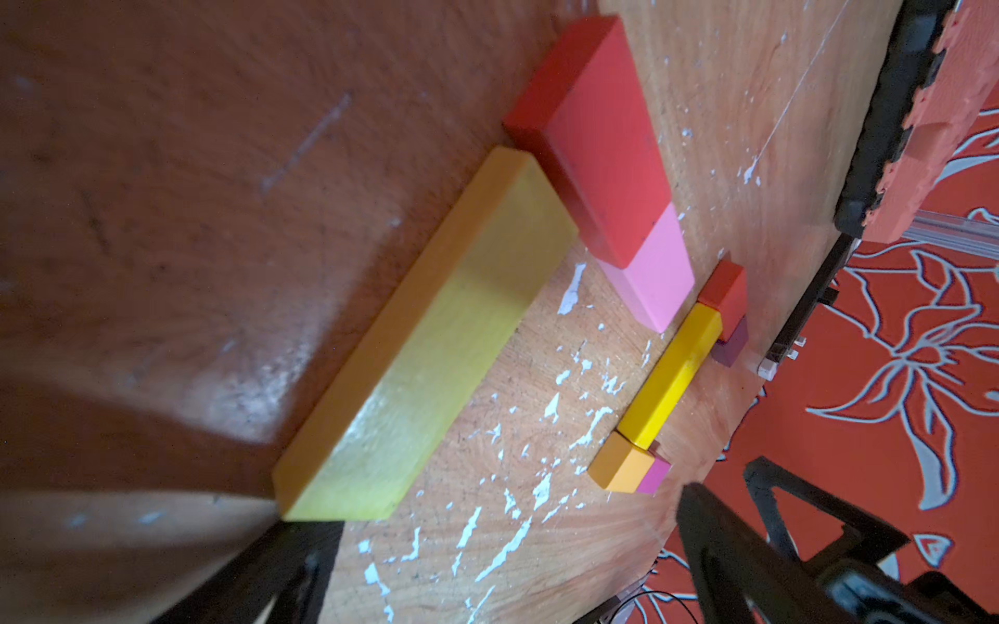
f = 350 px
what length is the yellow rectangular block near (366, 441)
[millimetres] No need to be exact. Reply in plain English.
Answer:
It's about 89 mm long.
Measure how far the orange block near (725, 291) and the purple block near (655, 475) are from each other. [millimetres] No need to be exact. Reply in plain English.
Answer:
Around 143 mm.
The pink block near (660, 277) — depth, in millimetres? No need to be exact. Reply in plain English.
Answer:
I'd estimate 137 mm.
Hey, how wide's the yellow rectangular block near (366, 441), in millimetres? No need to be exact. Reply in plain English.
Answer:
Probably around 30 mm.
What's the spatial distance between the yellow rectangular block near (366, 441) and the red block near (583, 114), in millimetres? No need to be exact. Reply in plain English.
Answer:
Close to 85 mm.
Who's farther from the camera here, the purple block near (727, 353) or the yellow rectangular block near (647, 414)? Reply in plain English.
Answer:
The purple block, I'd say.
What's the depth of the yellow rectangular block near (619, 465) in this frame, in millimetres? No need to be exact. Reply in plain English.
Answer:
I'd say 205 mm.
